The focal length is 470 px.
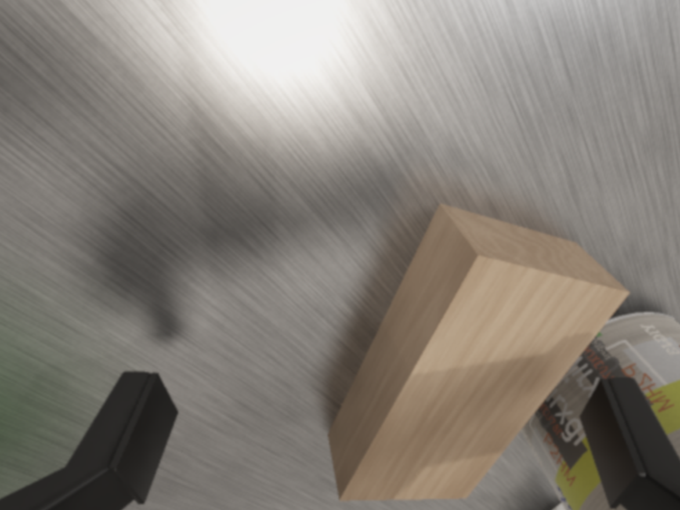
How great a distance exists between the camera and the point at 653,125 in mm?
108

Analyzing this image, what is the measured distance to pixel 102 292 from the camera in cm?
10.8

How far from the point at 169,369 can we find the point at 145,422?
0.027 meters

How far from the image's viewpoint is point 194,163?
97 millimetres

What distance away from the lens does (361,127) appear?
98 mm

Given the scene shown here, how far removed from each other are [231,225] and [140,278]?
0.078ft

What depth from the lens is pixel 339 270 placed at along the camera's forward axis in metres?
0.116

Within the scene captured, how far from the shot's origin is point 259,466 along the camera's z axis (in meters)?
0.152

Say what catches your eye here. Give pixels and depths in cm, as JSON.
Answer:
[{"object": "block", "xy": [465, 357], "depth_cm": 10.6}]

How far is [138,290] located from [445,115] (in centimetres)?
7.7

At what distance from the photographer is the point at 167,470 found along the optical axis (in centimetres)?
14.5

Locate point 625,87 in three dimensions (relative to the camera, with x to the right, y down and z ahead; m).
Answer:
(0.064, -0.037, 0.102)

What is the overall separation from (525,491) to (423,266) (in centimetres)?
14.9

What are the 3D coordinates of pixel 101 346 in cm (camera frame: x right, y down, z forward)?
(-5.6, 2.2, 11.6)

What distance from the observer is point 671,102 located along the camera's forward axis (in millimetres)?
105
